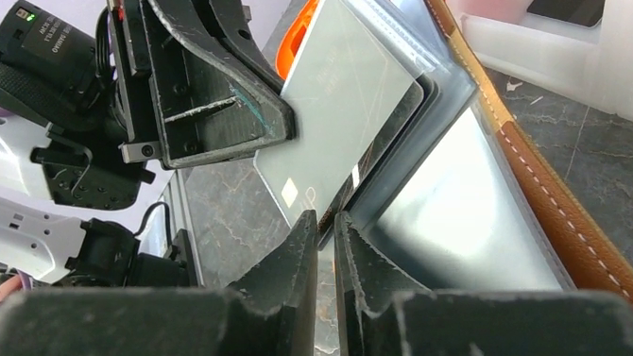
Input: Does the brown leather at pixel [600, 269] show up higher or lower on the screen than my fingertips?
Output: Lower.
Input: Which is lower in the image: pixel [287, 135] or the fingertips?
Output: The fingertips.
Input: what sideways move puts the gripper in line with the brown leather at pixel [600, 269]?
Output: Right 2.2 inches.
